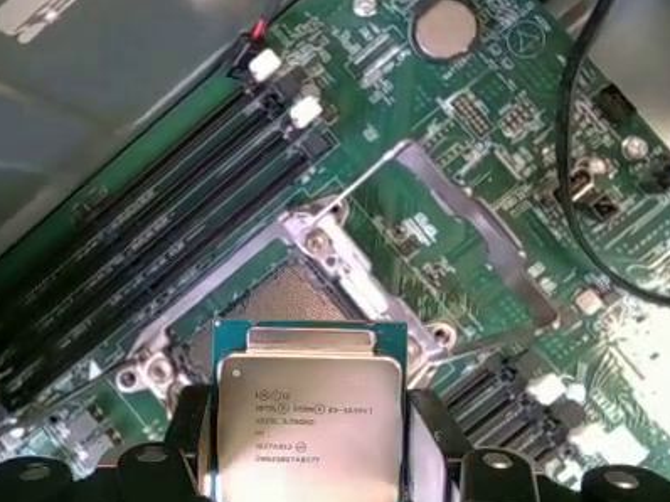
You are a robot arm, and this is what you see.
Depth reading at the cpu @ (x=305, y=428) in millimetres? Answer in JSON.
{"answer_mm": 138}
Along the viewing direction, how far away is the green motherboard @ (x=478, y=95) in millimetres? Answer in JSON.
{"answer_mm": 231}
Tell me if pixel (x=177, y=2) is beyond 300 mm from the camera. Answer in JSON.
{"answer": false}
What distance is the socket @ (x=302, y=290) from the camera at in millimetres? Answer in JSON.
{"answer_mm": 227}
What is the direct line distance between the cpu @ (x=305, y=428) and the socket @ (x=302, y=290) in millimetres? Answer in JSON.
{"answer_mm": 92}
Could you estimate how far pixel (x=10, y=61) is from the camera in millimetres? Answer in JSON.
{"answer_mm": 131}
